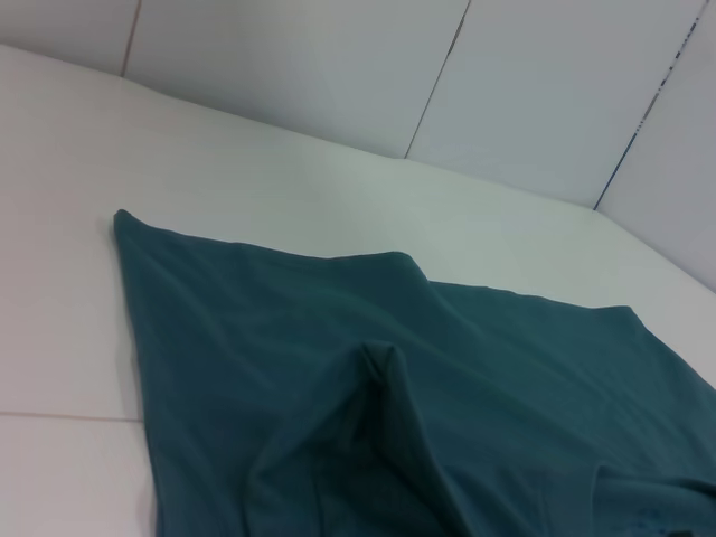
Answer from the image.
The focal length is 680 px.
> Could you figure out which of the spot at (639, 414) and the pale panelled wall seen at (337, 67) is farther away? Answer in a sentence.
I think the pale panelled wall seen at (337, 67).
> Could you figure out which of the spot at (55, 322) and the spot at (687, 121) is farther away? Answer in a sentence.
I think the spot at (687, 121).
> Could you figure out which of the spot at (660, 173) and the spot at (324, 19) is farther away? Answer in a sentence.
I think the spot at (660, 173).
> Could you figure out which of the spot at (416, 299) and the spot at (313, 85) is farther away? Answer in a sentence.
I think the spot at (313, 85).
